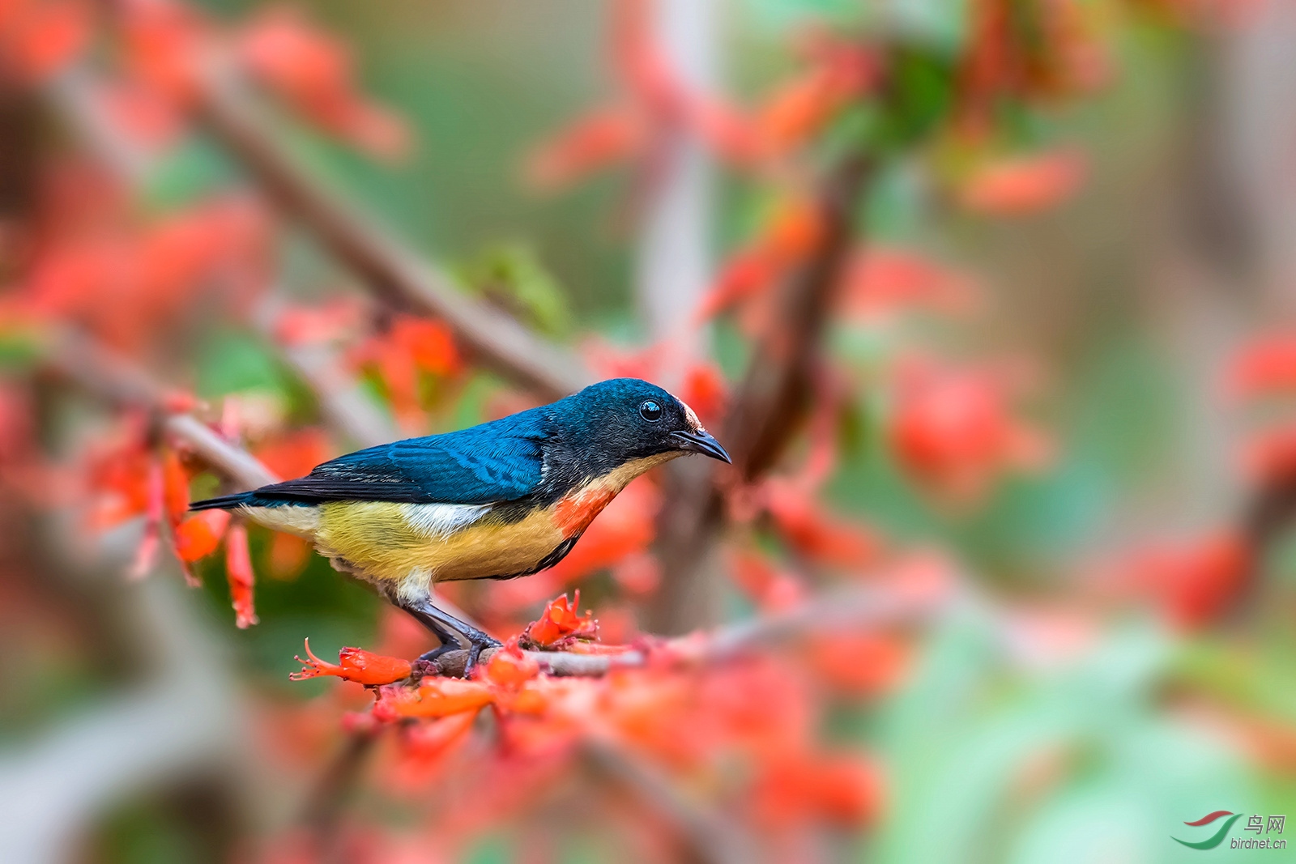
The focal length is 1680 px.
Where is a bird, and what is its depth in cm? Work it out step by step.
Position in the image: (479, 495)
Opposite edges: (191, 507), (704, 429)
Span in the image = √((704 − 191)² + (507 − 429)²) = 519 px
Physical span ≈ 8.1 cm
Distance = focal length × physical span ÷ span in the image = 1680 × 8.1 ÷ 519 = 26.2 cm
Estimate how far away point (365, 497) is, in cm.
26.3
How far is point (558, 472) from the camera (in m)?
0.262
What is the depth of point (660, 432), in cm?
25.9
